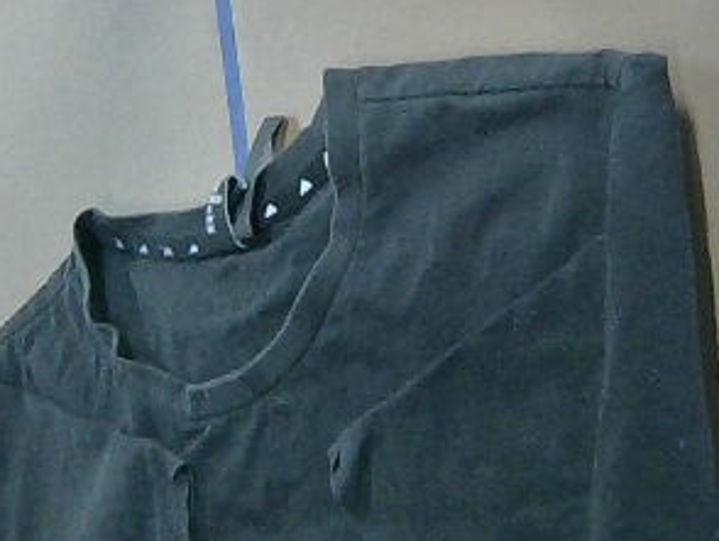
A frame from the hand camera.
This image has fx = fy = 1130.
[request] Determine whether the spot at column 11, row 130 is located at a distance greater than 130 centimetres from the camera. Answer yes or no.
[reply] no
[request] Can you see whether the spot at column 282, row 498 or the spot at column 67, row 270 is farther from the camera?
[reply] the spot at column 67, row 270
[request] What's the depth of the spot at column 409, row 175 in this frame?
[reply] 42.9 centimetres
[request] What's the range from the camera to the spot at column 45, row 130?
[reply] 63.7 centimetres
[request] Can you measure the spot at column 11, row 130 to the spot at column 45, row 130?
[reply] 3.8 centimetres
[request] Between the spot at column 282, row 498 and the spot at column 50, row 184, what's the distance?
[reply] 25.1 centimetres
